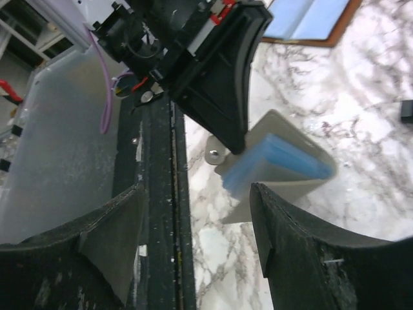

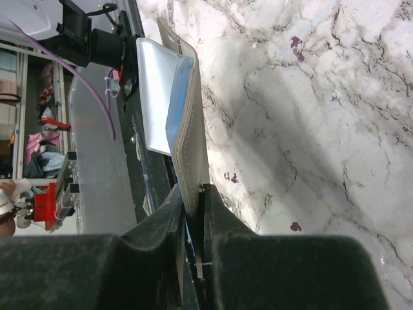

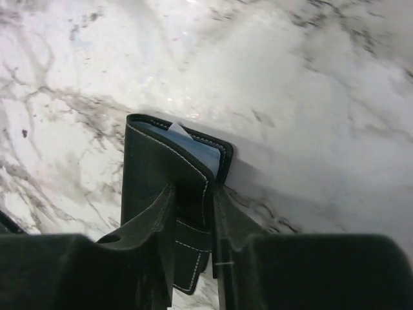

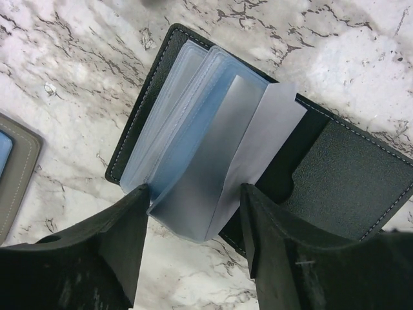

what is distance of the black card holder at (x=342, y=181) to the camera 14.9 cm
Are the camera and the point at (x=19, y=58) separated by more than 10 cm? yes
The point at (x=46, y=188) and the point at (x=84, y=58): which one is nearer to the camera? the point at (x=84, y=58)
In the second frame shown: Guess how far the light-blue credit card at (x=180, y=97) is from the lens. 11.5 cm
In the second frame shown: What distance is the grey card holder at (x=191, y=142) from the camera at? 11.4 cm
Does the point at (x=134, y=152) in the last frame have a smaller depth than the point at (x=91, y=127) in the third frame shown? yes
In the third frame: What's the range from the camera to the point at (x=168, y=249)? 10.4 cm
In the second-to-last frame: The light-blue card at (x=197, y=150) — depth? 14.9 cm
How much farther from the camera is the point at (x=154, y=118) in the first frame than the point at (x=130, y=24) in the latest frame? 35.2 cm
